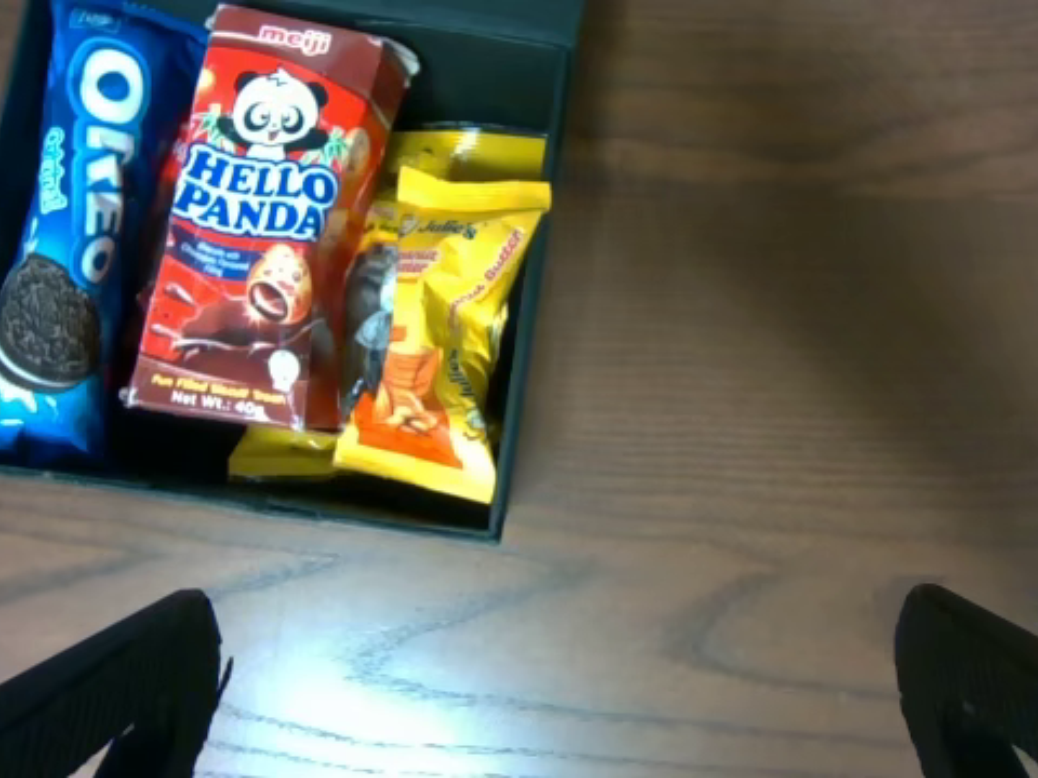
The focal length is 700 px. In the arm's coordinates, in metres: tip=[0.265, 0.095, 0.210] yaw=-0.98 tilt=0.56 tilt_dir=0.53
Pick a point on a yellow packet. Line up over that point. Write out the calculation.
Yellow packet: pixel (411, 441)
Going straight down, the gripper lands at: (529, 530)
Error right in the picture ≈ -0.042 m
Error up in the picture ≈ 0.034 m
Picture right, in the arm's axes = (cos(yaw), sin(yaw)) = (cos(-0.98), sin(-0.98)) = (0.557, -0.830)
Picture up, in the arm's axes = (-sin(yaw), cos(yaw)) = (0.830, 0.557)
Move = error right × picture right + error up × picture up = -0.042 × (0.557, -0.830) + 0.034 × (0.830, 0.557) = (0.005, 0.054) m
Target = tip + move = (0.265, 0.095) + (0.005, 0.054) = (0.270, 0.149) m
Distance to move = √(0.005² + 0.054²) = 0.054 m
Lined up already (within 0.02 m)? 0.054 ≥ 0.02, so no
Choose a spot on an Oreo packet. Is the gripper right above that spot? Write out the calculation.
Oreo packet: pixel (128, 52)
Going straight down, the gripper lands at: (529, 530)
Error right in the picture ≈ -0.149 m
Error up in the picture ≈ 0.175 m
Picture right, in the arm's axes = (cos(yaw), sin(yaw)) = (cos(-0.98), sin(-0.98)) = (0.557, -0.830)
Picture up, in the arm's axes = (-sin(yaw), cos(yaw)) = (0.830, 0.557)
Move = error right × picture right + error up × picture up = -0.149 × (0.557, -0.830) + 0.175 × (0.830, 0.557) = (0.062, 0.221) m
Target = tip + move = (0.265, 0.095) + (0.062, 0.221) = (0.327, 0.316) m
Distance to move = √(0.062² + 0.221²) = 0.230 m
Lined up (within 0.02 m)? 0.230 ≥ 0.02, so no
